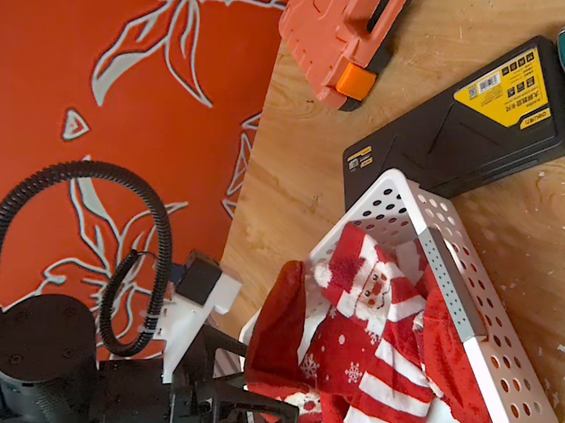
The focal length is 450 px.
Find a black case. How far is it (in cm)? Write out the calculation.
Pixel: (446, 144)
Edge pixels: (438, 94), (473, 188)
Size in the image = sqrt((473 - 438)**2 + (188 - 94)**2) = 100 px
Actual size ~ 9.2 cm
Distance = focal length * actual size / size in the image = 450 * 9.2 / 100 = 41.4 cm
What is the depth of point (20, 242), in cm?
66.3
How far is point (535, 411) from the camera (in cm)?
30.5
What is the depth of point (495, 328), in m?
0.334
